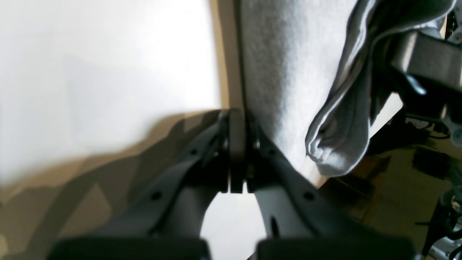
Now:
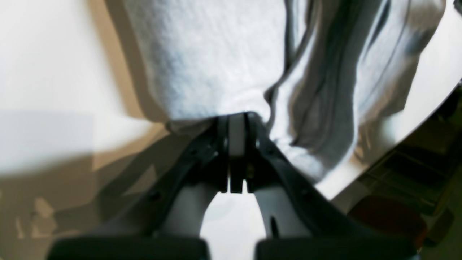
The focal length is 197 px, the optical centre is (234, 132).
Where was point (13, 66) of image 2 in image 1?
out of view
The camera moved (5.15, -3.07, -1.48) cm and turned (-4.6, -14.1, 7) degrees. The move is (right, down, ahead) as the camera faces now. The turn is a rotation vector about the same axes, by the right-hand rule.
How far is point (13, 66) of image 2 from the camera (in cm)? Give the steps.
Same point in image 1: out of view, so can't triangulate
Depth ~ 7.3 cm
